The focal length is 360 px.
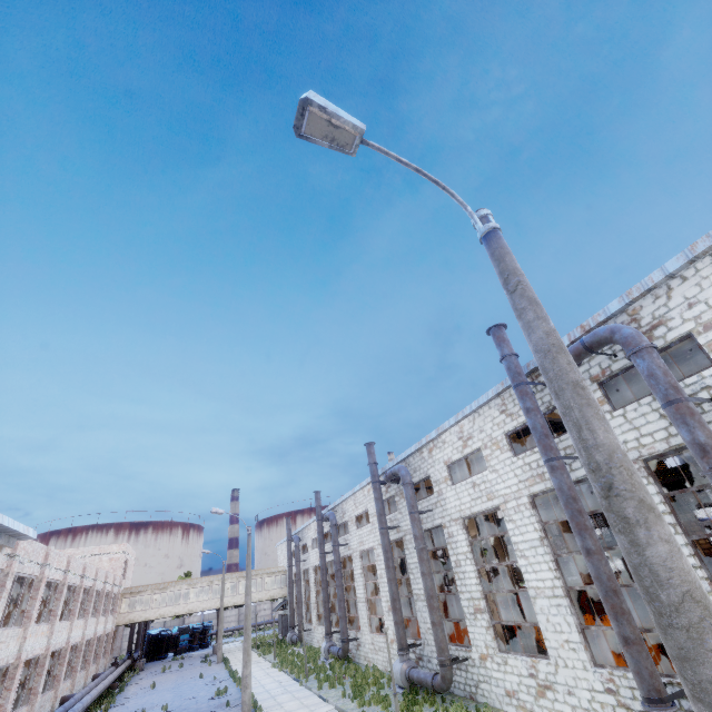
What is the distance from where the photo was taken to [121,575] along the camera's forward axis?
40.8 meters

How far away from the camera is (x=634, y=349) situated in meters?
9.50

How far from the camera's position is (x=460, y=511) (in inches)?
681

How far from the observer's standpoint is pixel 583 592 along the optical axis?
25141 mm

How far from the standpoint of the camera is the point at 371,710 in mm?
16328

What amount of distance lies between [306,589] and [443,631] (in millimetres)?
30011

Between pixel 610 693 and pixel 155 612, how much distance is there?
1882 inches

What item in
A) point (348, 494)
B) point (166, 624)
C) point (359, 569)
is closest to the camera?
point (359, 569)

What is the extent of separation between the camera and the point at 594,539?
10.4m

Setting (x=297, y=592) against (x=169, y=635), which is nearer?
(x=297, y=592)

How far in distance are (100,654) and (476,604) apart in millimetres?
38102

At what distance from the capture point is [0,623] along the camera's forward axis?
617 inches

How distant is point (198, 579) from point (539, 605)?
1813 inches

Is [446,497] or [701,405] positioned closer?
[701,405]

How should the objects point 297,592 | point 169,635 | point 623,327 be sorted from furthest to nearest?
point 169,635 → point 297,592 → point 623,327

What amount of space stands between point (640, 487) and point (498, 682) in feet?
56.3

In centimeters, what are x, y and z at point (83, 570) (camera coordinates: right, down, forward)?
(-1997, 1573, 2614)

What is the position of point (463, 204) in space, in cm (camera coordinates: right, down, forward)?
(142, -201, 472)

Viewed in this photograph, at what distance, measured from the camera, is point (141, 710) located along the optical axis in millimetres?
21422

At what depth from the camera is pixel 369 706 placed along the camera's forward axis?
55.0 feet

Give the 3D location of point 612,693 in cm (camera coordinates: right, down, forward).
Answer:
(759, 999, 1053)

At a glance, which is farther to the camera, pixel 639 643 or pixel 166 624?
pixel 166 624

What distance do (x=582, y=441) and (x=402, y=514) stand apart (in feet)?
69.5
